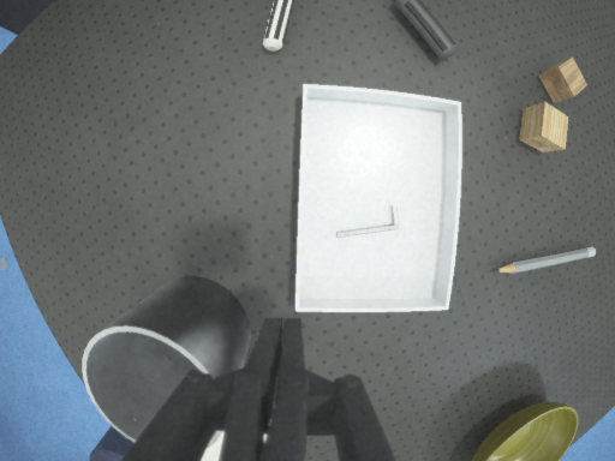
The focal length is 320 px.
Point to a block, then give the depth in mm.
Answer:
(544, 127), 195 mm

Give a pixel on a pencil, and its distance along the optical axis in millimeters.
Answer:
(547, 261), 231 millimeters

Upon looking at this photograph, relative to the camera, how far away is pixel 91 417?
1.098m

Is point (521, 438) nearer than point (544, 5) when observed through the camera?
No

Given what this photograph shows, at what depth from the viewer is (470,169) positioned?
0.751ft

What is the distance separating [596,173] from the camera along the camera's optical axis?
23.2cm

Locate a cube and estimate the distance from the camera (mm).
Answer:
[562,81], 195 mm

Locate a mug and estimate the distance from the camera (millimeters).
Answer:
[153,366], 214 millimeters

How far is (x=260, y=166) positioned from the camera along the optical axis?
22.5cm

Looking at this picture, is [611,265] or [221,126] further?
[611,265]

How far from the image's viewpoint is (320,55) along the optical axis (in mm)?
215

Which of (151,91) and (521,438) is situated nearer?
(151,91)

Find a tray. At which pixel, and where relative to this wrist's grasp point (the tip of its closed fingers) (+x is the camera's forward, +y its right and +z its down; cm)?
[359,190], offset (9.8, 4.8, -7.3)

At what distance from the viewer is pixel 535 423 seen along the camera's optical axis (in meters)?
0.263

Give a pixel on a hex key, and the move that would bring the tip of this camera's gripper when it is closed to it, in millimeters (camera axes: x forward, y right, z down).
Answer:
(374, 228), offset (98, 58, -45)

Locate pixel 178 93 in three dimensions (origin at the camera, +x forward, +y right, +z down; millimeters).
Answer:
(216, -100, -106)

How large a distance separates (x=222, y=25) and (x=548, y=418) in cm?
52.7

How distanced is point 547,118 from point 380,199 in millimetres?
160

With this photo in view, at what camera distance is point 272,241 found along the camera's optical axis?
0.232 m

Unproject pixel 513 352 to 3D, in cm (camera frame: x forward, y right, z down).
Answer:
(25.2, 20.4, 12.0)

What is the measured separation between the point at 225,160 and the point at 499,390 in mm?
339

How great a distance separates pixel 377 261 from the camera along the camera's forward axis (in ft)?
0.763

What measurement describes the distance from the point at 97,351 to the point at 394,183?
229mm
